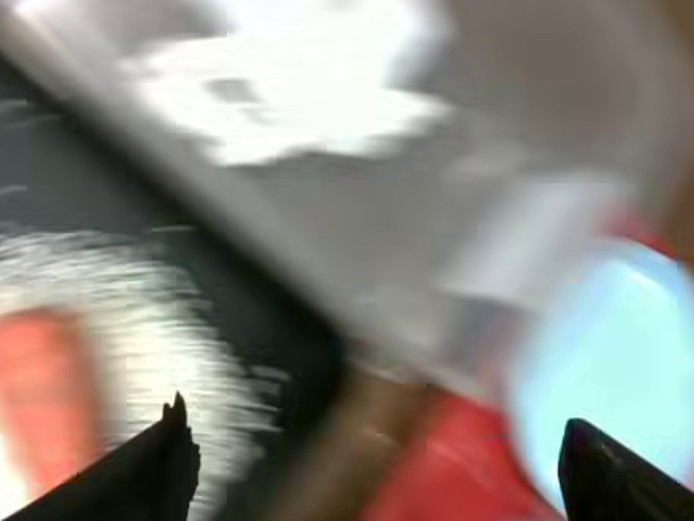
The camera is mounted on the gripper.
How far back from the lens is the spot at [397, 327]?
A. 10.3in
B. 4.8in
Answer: A
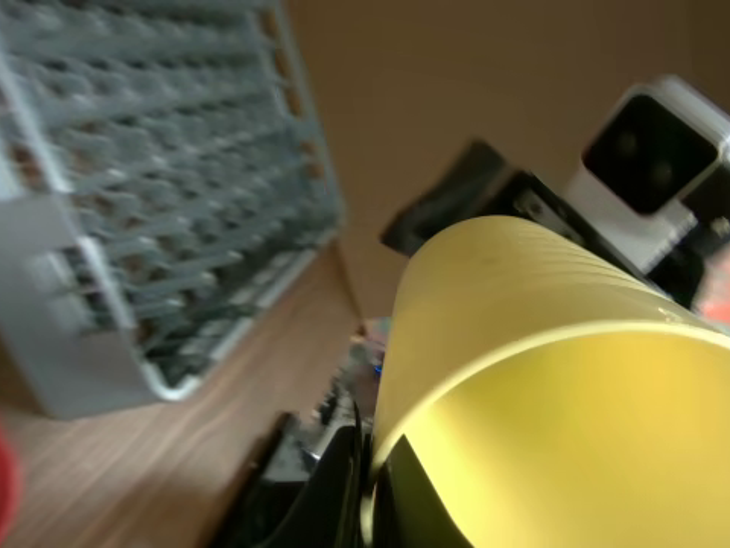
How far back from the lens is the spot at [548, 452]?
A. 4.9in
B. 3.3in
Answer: A
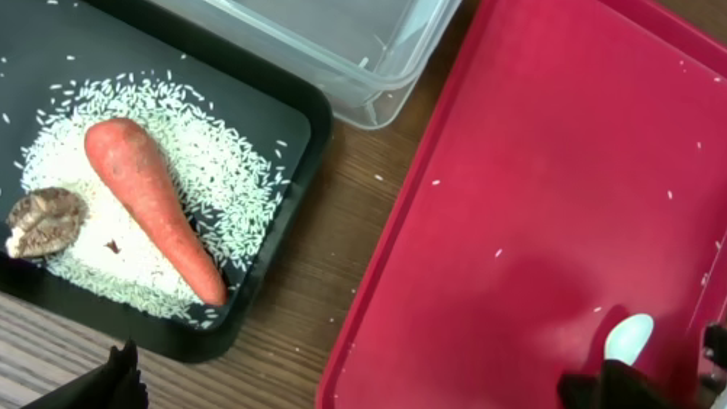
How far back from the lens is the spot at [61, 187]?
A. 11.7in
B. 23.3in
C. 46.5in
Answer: A
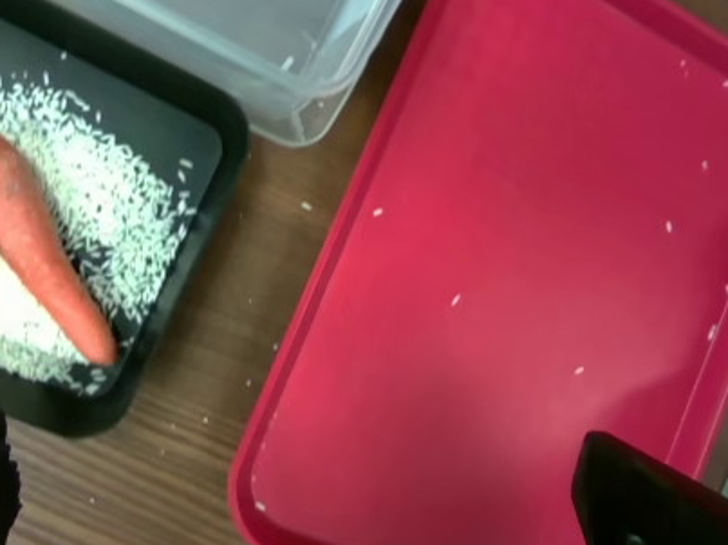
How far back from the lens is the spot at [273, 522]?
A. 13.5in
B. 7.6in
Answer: A
